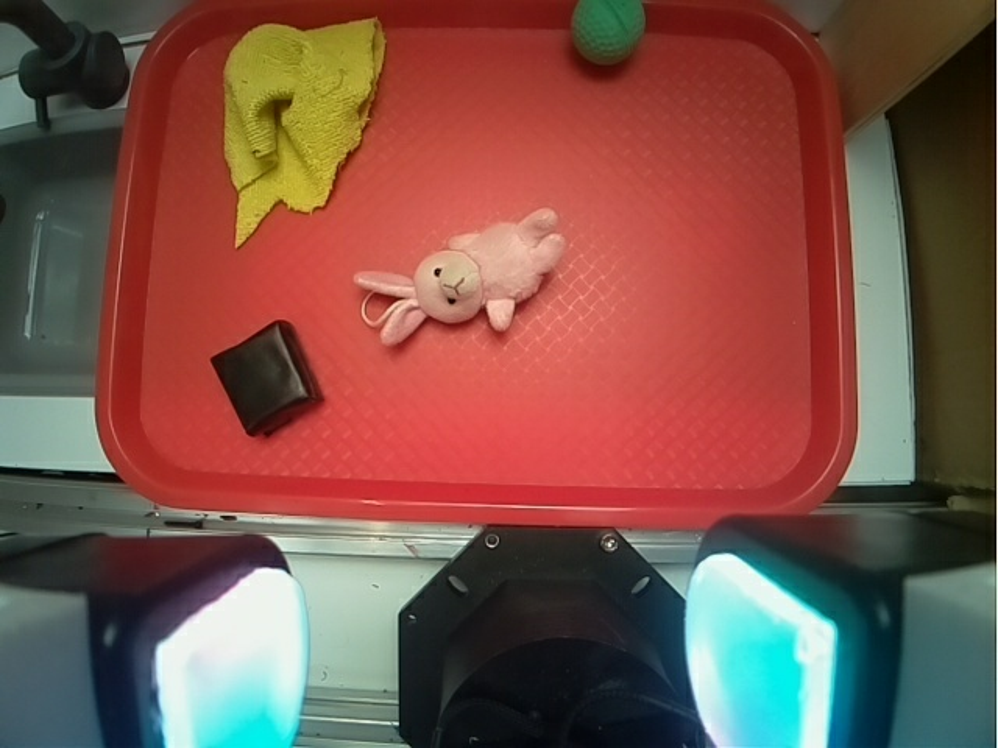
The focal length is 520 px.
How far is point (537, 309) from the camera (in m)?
0.285
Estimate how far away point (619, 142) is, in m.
0.291
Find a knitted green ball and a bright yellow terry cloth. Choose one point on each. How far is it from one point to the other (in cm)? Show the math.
Knitted green ball: pixel (607, 28), depth ≈ 26.3 cm
Bright yellow terry cloth: pixel (301, 97), depth ≈ 27.4 cm
Offset in the image plane ≈ 16.8 cm
Depth offset = 27.4 - 26.3 = 1.1 cm
Straight-line distance = √(offset in the image plane² + depth offset²) = √(16.8² + 1.1²) = 16.8 cm
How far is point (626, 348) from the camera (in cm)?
28.3
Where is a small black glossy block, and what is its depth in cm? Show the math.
Pixel: (267, 377)
Edge pixels: (248, 338), (289, 420)
Span in the image = √((289 - 248)² + (420 - 338)²) = 92 px
Actual span ≈ 4.7 cm
Distance = focal length · actual span / span in the image = 520 · 4.7 / 92 = 26.6 cm
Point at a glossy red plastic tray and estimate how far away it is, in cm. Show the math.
Pixel: (686, 310)
Edge pixels: (108, 264), (850, 264)
Span in the image = 850 - 108 = 742 px
Actual span ≈ 41.5 cm
Distance = focal length · actual span / span in the image = 520 · 41.5 / 742 = 29.1 cm
